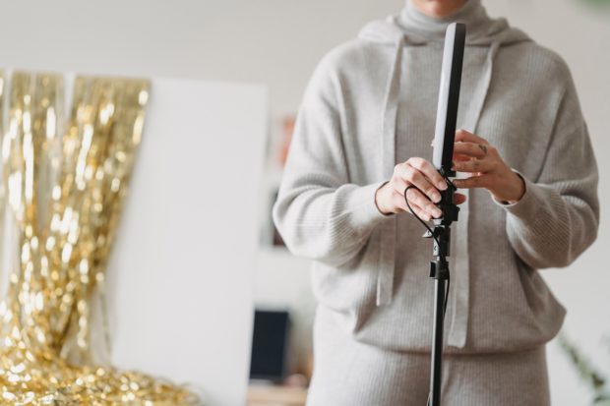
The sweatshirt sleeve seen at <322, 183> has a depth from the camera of 2.33 metres.
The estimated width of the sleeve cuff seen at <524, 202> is 0.08 metres.
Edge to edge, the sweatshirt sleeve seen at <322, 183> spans 0.18 metres.
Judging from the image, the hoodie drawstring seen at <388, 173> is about 0.49 metres long.
